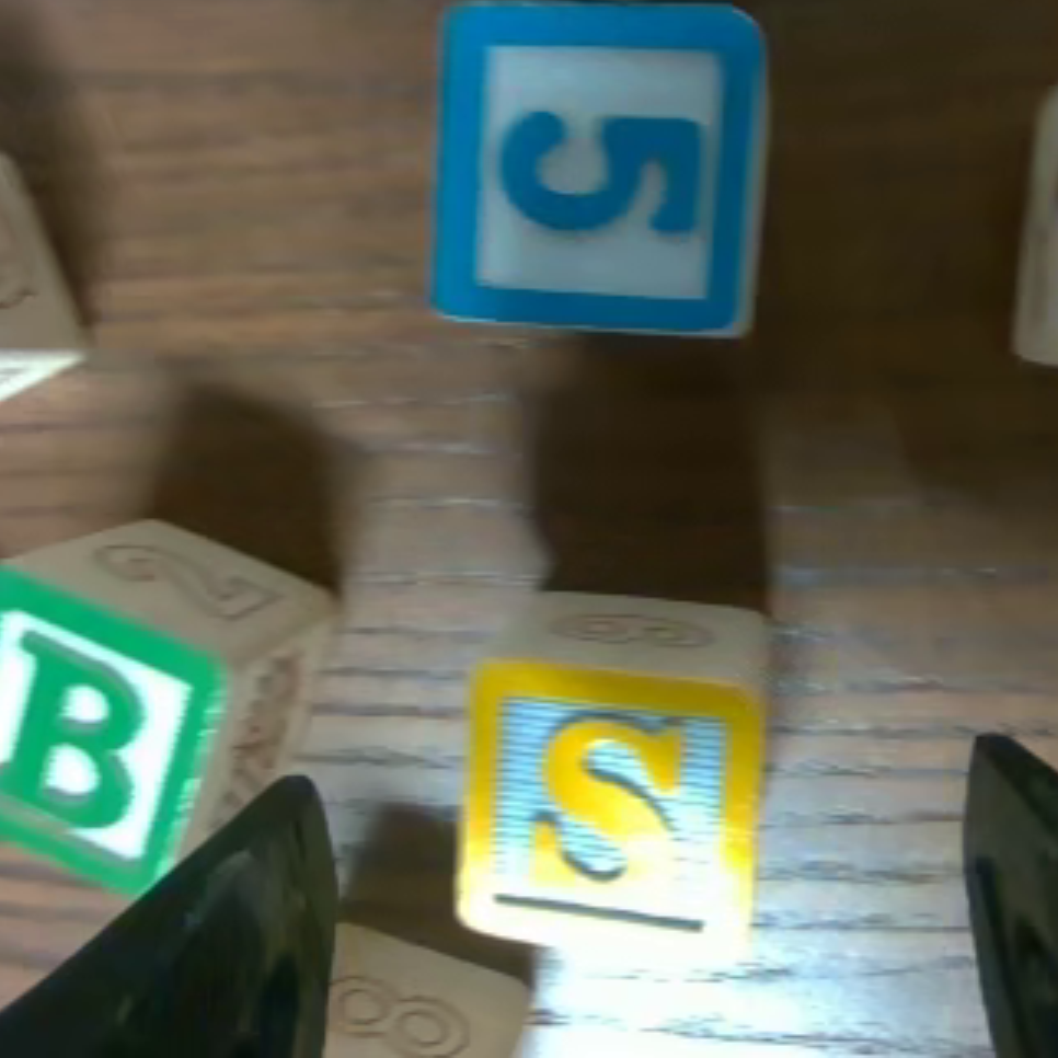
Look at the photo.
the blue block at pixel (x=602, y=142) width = 30 mm
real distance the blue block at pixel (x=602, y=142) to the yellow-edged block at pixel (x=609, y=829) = 67 mm
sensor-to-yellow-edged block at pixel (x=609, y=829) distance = 108 mm
